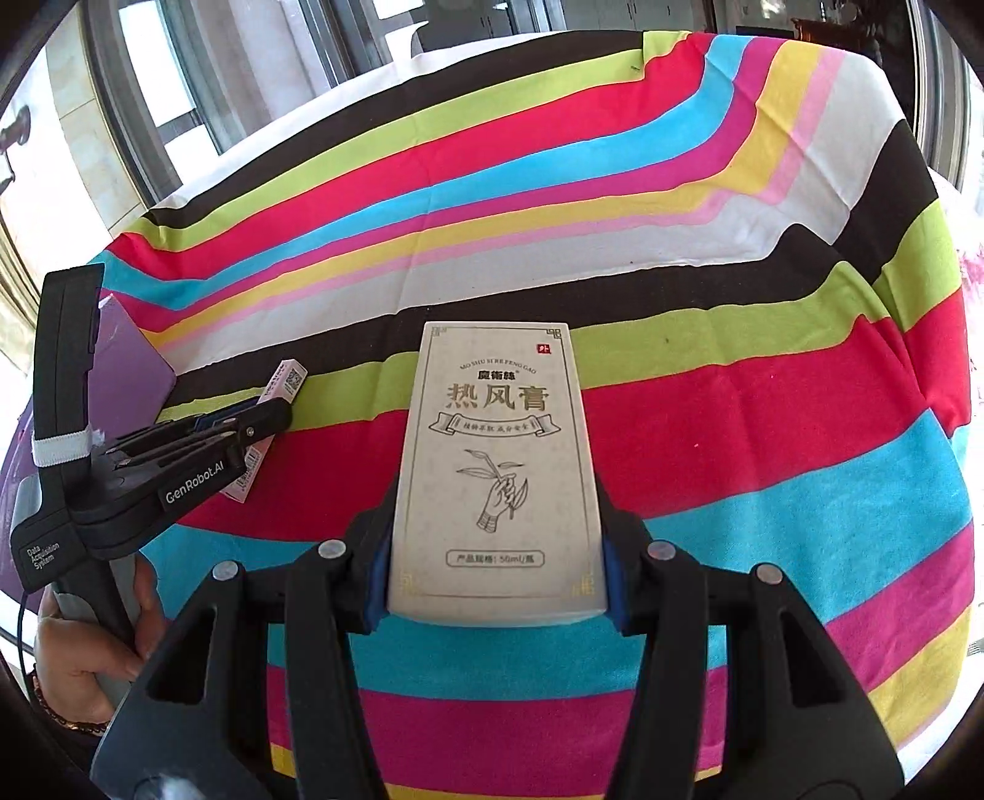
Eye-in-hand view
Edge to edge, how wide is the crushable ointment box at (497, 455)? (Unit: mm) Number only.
50
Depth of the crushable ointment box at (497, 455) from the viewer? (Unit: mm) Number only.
97
